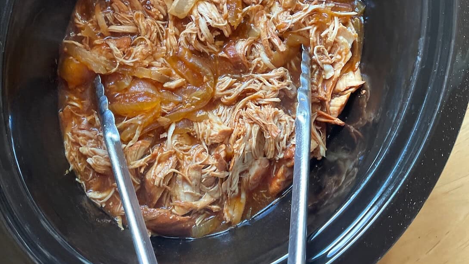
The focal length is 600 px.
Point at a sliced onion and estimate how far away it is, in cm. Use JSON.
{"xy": [89, 58], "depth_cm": 39.4}
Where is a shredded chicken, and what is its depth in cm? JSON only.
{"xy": [211, 50], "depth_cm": 39.6}
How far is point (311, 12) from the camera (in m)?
0.393
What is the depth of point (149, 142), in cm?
38.8
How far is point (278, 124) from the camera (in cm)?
37.8
